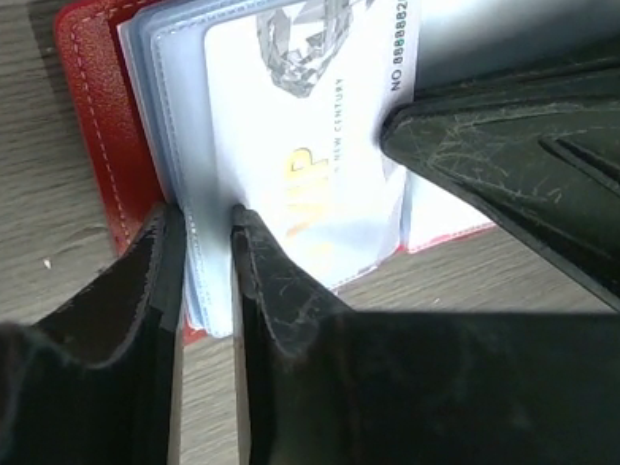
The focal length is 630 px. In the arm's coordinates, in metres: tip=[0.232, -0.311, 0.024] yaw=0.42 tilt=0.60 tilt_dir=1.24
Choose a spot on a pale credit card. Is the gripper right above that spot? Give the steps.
Pale credit card: pixel (306, 76)
Spot straight below the gripper: (206, 217)
Offset right in the image ~ 0.023 m
Offset up in the image ~ 0.035 m
Image right, in the arm's axes = (cos(yaw), sin(yaw)) = (cos(0.42), sin(0.42)) = (0.913, 0.408)
Image up, in the arm's axes = (-sin(yaw), cos(yaw)) = (-0.408, 0.913)
Move = offset right * image right + offset up * image up = 0.023 * (0.913, 0.408) + 0.035 * (-0.408, 0.913) = (0.007, 0.041) m
Goal = tip + move = (0.232, -0.311) + (0.007, 0.041) = (0.239, -0.270) m
Distance to move = sqrt(0.007**2 + 0.041**2) = 0.042 m
Lined up (within 0.02 m)? 0.042 >= 0.02, so no
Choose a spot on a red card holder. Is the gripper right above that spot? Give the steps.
Red card holder: pixel (84, 24)
Spot straight below the gripper: (206, 217)
Offset right in the image ~ -0.024 m
Offset up in the image ~ 0.049 m
Image right, in the arm's axes = (cos(yaw), sin(yaw)) = (cos(0.42), sin(0.42)) = (0.913, 0.408)
Image up, in the arm's axes = (-sin(yaw), cos(yaw)) = (-0.408, 0.913)
Move = offset right * image right + offset up * image up = -0.024 * (0.913, 0.408) + 0.049 * (-0.408, 0.913) = (-0.042, 0.035) m
Goal = tip + move = (0.232, -0.311) + (-0.042, 0.035) = (0.190, -0.276) m
Distance to move = sqrt((-0.042)**2 + 0.035**2) = 0.055 m
Lined up (within 0.02 m)? 0.055 >= 0.02, so no
